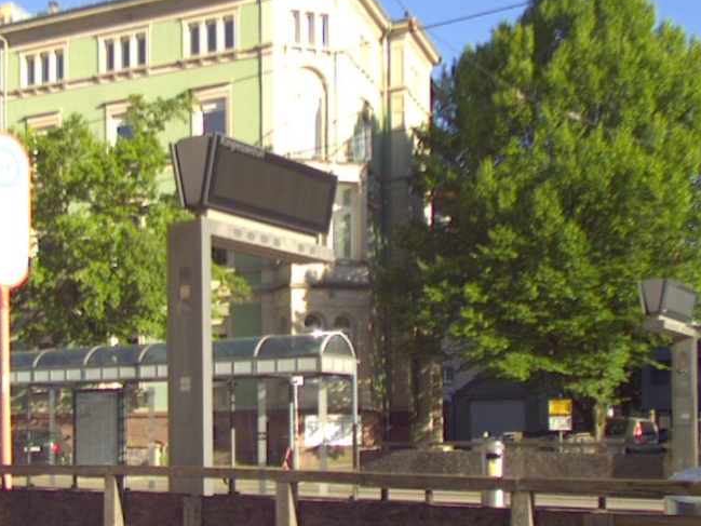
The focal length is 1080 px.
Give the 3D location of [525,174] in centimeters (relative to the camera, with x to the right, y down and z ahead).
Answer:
(465, -230, 3232)

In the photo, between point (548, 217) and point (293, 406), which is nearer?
point (293, 406)

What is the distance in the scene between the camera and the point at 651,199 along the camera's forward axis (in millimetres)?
30427

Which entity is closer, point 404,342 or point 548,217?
point 548,217

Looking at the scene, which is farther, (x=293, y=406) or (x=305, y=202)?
(x=293, y=406)

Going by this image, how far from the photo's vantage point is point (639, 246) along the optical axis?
116 ft

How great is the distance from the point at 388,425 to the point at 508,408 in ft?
41.7

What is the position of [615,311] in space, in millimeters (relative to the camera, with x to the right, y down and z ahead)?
(7455, 1492, 33724)

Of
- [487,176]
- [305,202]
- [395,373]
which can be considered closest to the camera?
[305,202]

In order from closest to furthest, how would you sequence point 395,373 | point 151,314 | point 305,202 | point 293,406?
point 305,202
point 293,406
point 151,314
point 395,373

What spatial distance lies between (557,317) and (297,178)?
1029 inches

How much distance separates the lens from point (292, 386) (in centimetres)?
2035

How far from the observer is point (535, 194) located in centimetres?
3260

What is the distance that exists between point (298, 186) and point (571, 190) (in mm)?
23413

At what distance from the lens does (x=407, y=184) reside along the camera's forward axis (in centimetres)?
4240

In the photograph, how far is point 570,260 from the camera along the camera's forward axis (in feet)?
100

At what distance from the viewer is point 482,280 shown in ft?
105

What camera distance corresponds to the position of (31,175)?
8386 millimetres

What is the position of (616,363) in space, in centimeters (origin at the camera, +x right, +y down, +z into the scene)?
(777, 306, 3480)

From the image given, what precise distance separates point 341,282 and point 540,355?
7.72m

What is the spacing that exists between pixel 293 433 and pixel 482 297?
12.0 metres

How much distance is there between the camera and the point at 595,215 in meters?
30.8

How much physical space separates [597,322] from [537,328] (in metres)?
2.28
